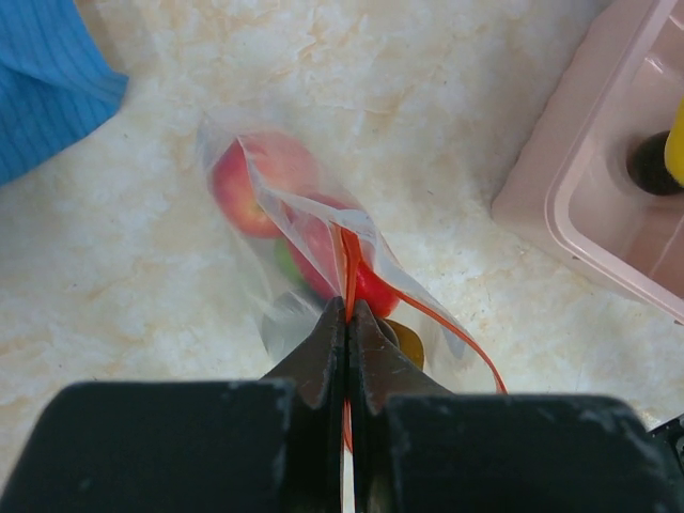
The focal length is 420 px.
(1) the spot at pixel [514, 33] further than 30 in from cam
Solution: no
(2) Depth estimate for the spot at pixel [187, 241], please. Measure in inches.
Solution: around 15.4 in
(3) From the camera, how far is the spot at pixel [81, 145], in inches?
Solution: around 14.6 in
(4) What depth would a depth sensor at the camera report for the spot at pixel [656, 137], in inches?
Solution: around 16.5 in
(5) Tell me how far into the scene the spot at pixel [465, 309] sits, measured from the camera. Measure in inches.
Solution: around 17.3 in
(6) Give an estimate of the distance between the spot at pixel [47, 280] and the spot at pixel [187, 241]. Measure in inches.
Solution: around 5.1 in
